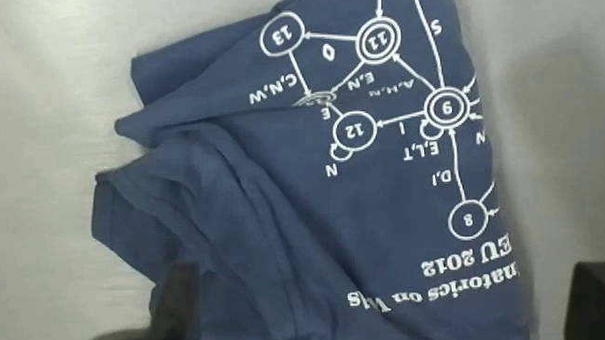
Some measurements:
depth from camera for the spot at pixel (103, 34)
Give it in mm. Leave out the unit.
452
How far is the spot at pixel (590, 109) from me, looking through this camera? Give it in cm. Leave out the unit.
47.8
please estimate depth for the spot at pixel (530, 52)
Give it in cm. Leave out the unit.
46.3
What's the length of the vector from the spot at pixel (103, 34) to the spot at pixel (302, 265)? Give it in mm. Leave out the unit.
206
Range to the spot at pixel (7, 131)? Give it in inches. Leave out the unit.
18.8
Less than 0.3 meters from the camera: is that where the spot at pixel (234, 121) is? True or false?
false
